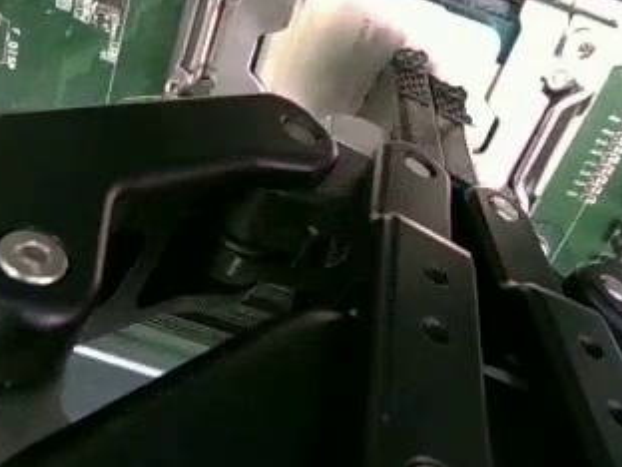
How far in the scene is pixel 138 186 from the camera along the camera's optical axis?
0.09m

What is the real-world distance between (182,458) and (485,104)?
0.11 meters

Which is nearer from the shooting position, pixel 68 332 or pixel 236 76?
pixel 68 332

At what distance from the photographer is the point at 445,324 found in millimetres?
85

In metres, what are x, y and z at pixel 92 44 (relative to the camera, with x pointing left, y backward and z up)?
(0.046, -0.167, 0.040)

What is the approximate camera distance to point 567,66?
0.499ft

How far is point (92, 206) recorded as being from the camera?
8.2 centimetres

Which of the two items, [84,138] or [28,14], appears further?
[28,14]

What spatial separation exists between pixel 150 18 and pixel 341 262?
0.08 metres

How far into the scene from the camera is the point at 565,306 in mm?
100

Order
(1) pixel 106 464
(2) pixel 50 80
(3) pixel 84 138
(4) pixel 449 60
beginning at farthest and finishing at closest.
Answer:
1. (2) pixel 50 80
2. (4) pixel 449 60
3. (3) pixel 84 138
4. (1) pixel 106 464

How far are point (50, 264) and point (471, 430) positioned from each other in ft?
0.13

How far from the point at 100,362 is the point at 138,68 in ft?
0.25

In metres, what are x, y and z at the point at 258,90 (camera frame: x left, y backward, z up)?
(0.011, -0.160, 0.029)

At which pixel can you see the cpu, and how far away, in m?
(337, 32), 0.151 m

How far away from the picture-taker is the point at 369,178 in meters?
0.12

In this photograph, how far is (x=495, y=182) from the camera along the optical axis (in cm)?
16.6

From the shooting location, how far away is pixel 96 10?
0.535 feet
